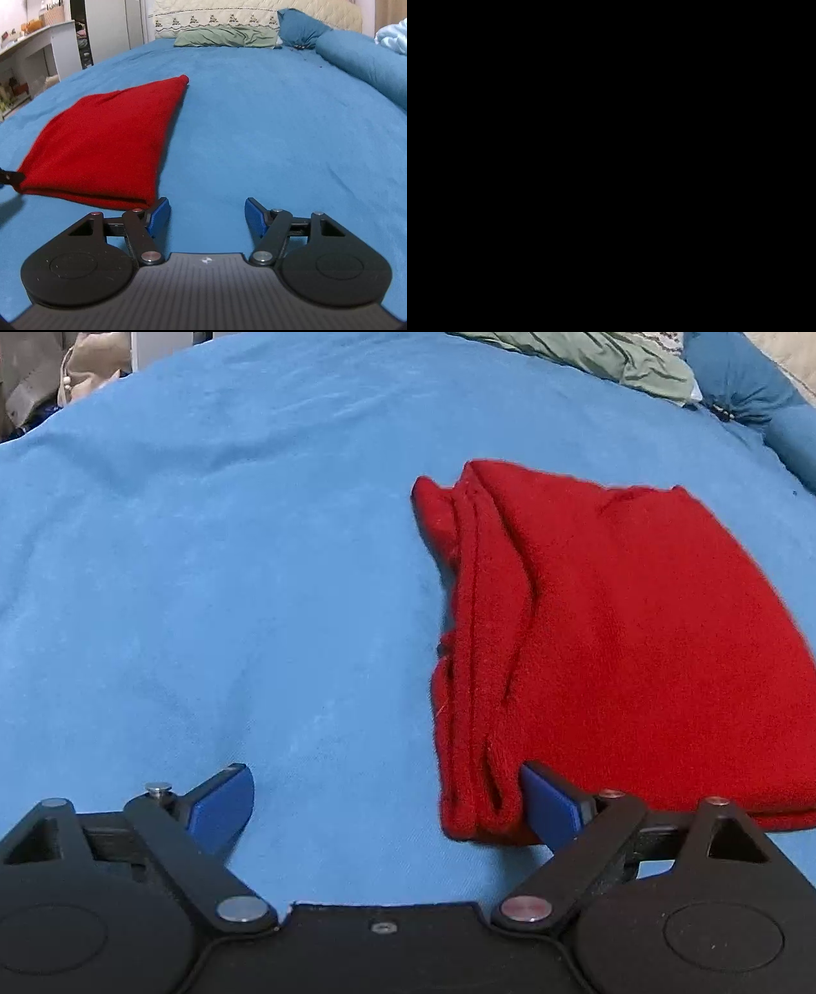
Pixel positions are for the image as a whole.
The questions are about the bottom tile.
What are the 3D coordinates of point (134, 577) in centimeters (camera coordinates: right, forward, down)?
(-12.4, 18.9, -4.0)

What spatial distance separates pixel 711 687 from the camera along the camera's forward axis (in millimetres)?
196

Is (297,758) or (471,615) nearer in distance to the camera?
(297,758)

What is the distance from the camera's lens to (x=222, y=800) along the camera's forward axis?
12.0 centimetres

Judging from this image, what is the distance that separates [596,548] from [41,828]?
27.5 cm

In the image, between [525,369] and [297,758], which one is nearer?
[297,758]

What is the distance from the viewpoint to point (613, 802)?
0.326 feet

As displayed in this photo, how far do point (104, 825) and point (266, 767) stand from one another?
2.71 inches

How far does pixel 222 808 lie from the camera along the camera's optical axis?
12.0 cm

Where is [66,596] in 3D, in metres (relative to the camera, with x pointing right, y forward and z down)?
(-0.153, 0.172, -0.030)

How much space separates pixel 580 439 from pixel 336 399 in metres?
0.259

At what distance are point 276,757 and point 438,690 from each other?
0.067 metres

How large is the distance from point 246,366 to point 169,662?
41.7 centimetres

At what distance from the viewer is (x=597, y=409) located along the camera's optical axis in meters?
0.592

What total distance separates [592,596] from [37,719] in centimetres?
24.5

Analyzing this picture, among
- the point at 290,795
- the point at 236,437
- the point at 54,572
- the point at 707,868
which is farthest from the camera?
the point at 236,437

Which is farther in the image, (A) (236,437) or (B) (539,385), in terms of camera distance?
(B) (539,385)

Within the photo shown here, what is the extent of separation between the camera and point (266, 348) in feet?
1.572

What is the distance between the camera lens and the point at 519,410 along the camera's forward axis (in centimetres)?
47.5

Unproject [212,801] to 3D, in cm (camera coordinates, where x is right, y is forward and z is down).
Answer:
(-5.1, 11.4, 3.6)

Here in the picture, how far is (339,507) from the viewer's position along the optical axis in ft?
0.836

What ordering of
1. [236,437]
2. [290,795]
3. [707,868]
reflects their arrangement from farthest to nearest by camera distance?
[236,437], [290,795], [707,868]

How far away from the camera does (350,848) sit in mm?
139
